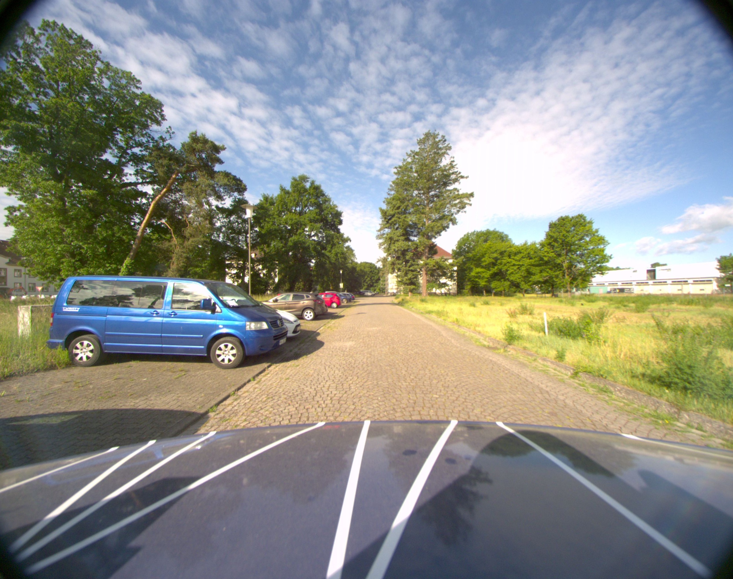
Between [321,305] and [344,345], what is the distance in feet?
21.7

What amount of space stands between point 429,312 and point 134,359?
1494 centimetres

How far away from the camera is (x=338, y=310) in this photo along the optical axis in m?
23.0

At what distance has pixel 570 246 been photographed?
110 ft

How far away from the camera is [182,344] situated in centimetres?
528

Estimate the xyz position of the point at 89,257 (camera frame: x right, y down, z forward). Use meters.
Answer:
(-29.65, -3.74, 27.43)

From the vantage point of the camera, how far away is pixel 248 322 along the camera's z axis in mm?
5551

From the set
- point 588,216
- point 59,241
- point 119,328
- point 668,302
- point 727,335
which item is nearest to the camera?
point 119,328

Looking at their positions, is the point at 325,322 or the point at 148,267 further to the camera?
the point at 148,267

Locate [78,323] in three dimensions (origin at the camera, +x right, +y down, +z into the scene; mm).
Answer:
(-6017, 655, 5357)

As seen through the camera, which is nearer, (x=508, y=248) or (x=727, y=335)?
(x=727, y=335)

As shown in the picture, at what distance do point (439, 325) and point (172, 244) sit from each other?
30422 mm

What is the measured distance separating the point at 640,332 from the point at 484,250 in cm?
4553

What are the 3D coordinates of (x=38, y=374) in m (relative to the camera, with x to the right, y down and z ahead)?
(-6.46, 1.60, 5.04)

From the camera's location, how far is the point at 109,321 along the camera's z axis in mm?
5322

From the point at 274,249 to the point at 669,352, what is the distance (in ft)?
186

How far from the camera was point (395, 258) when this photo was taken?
154ft

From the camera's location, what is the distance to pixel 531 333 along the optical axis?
27.9 feet

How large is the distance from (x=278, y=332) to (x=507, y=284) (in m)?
50.3

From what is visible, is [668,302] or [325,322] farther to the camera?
[668,302]

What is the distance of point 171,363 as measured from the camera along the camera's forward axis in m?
5.32

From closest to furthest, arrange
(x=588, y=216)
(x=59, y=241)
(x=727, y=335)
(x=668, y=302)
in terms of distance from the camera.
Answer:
(x=727, y=335) → (x=668, y=302) → (x=59, y=241) → (x=588, y=216)

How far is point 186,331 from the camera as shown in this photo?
17.4 feet
